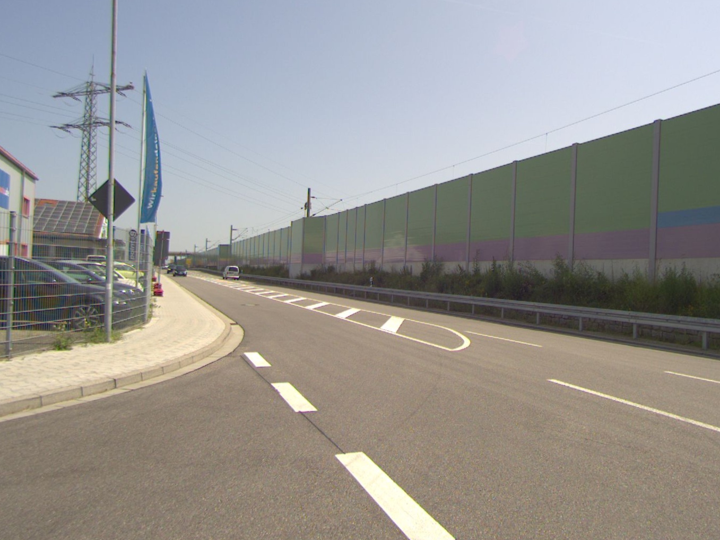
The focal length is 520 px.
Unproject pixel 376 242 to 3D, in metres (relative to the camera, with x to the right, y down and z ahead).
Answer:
(1.24, -2.02, 39.26)

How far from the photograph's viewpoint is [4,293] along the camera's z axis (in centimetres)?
768

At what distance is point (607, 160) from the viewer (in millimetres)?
19580

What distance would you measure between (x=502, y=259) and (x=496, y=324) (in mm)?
9706

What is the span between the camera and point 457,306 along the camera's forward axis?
24094 mm

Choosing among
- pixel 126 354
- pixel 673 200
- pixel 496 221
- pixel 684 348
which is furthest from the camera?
pixel 496 221

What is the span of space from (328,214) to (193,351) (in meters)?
41.3

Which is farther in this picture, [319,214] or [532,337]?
[319,214]

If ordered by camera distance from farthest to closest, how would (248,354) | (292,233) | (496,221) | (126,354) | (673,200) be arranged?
(292,233), (496,221), (673,200), (248,354), (126,354)

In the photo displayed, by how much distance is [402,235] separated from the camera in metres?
35.2

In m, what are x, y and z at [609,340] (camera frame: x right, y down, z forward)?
(6.38, 1.73, 13.35)

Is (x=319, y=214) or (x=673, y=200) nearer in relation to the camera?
(x=673, y=200)

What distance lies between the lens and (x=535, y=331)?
14.5 m

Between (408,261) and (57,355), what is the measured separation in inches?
1087

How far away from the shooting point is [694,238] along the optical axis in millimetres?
16374

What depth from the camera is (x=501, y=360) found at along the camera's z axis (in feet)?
29.5

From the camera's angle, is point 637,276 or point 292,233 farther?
point 292,233

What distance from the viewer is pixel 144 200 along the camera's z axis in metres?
18.0

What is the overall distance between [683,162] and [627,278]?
4.09 m

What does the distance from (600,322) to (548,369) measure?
33.7ft

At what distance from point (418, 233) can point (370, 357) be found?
24584mm

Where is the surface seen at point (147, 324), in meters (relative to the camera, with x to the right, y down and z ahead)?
(-4.71, 1.17, 11.57)

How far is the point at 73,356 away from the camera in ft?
25.7
